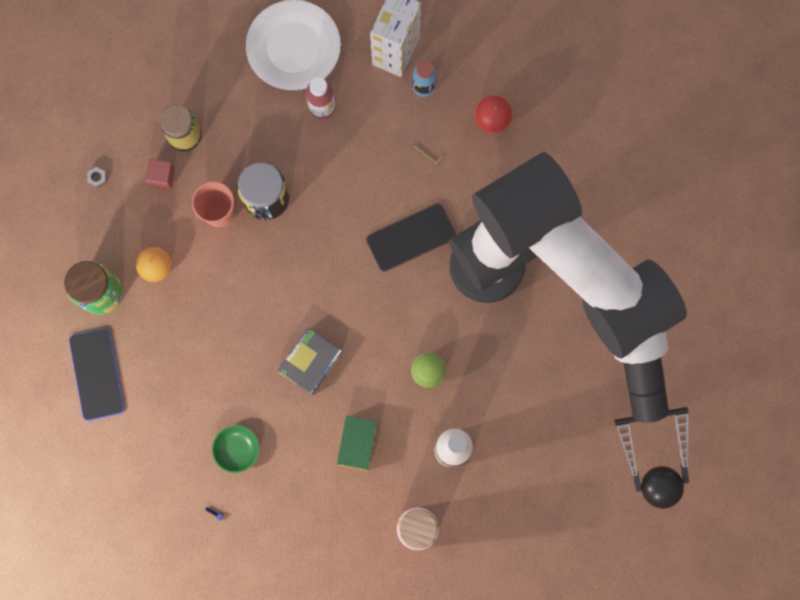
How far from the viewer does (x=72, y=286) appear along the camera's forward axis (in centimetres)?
215.5

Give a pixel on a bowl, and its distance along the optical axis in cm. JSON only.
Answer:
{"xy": [235, 449], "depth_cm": 222.1}

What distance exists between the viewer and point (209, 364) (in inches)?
88.57

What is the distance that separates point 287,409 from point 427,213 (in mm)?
441

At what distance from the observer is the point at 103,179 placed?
2289 mm

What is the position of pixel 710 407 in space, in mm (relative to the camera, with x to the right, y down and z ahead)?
(560, 194, 2237)

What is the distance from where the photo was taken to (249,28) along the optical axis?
92.00 inches

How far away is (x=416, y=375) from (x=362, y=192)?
36.3 cm

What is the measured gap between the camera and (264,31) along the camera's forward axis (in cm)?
234.4

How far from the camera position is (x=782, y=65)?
7.688 feet

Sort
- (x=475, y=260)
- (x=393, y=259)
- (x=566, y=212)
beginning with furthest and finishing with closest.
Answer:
(x=393, y=259)
(x=475, y=260)
(x=566, y=212)

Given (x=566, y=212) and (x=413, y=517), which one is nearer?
(x=566, y=212)

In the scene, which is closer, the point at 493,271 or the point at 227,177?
the point at 493,271

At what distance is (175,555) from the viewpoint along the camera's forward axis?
219.4 centimetres

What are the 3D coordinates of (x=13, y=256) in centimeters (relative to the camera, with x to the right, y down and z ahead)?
(-71.2, -8.0, 228.3)

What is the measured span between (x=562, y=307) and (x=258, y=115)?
67.1cm

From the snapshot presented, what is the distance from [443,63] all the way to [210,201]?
0.51 metres

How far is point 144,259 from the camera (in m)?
2.22

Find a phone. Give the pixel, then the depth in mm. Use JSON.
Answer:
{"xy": [96, 374], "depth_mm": 2238}
